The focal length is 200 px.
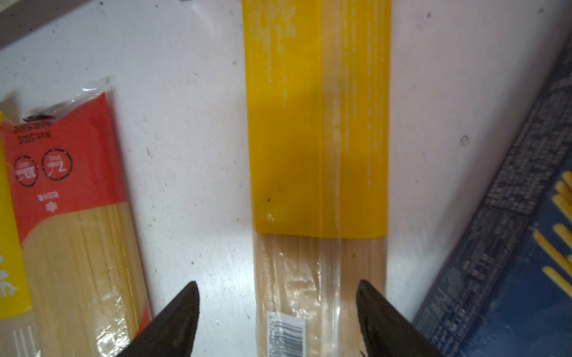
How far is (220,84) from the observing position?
0.142 m

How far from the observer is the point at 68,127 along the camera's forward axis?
0.139 m

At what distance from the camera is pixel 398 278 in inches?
5.24

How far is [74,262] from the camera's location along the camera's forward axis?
14.3cm

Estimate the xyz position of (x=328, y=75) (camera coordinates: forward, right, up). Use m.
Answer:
(0.107, 0.029, 0.051)

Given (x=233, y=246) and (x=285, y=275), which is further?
(x=233, y=246)

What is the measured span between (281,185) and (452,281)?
0.363 feet

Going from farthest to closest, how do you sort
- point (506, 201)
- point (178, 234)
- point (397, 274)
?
1. point (178, 234)
2. point (397, 274)
3. point (506, 201)

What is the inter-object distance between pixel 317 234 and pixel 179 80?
0.456 feet

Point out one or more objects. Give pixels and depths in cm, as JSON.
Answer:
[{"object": "red bag", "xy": [71, 216], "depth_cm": 14.0}, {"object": "spaghetti box", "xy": [511, 247], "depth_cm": 9.5}, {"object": "lone yellow bag", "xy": [315, 123], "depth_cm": 11.0}]

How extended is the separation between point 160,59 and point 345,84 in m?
0.133

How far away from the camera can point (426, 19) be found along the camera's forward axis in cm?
11.8

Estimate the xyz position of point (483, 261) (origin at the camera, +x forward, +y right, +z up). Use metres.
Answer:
(0.102, 0.107, -0.040)

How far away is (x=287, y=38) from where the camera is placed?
110mm

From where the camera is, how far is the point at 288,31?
10.9 cm

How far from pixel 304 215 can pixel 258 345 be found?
9.1cm

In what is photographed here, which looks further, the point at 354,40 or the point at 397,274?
the point at 397,274

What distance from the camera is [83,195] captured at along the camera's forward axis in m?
0.140
